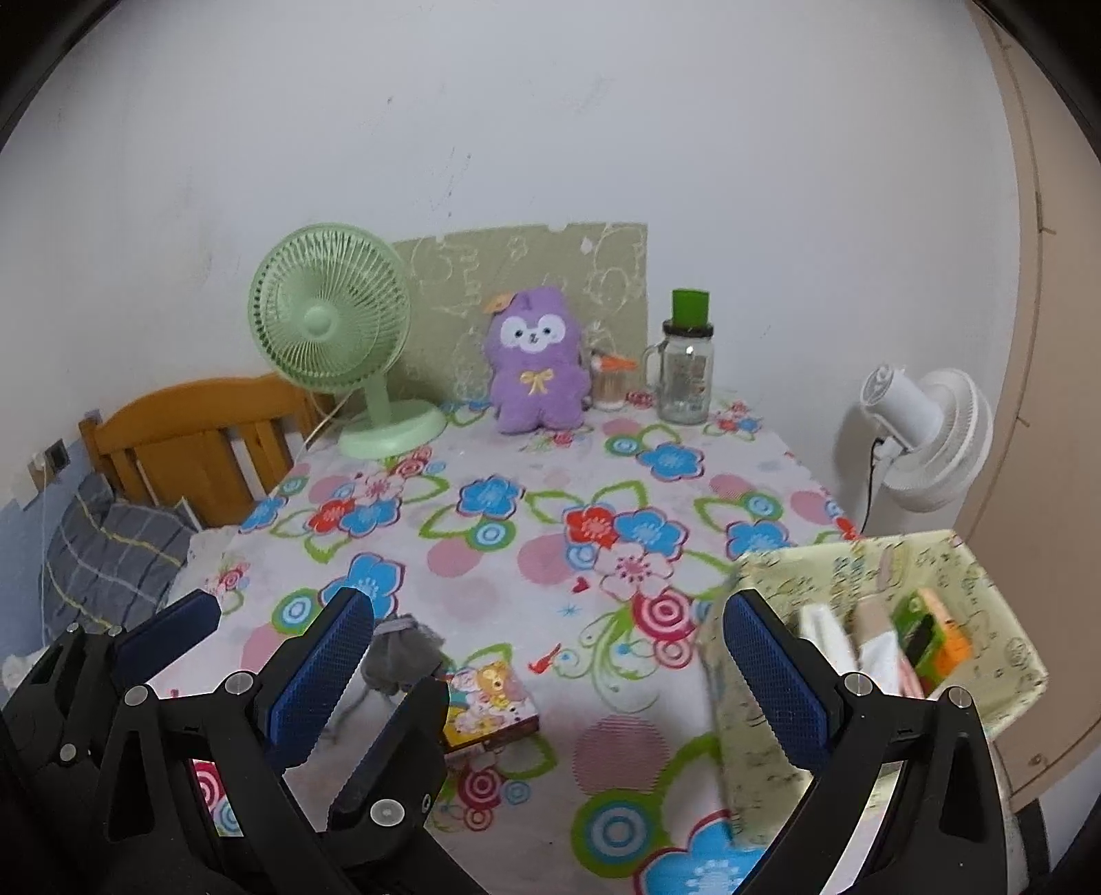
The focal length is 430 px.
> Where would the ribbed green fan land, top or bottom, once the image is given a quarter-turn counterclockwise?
Bottom.
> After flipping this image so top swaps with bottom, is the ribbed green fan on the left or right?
Left.
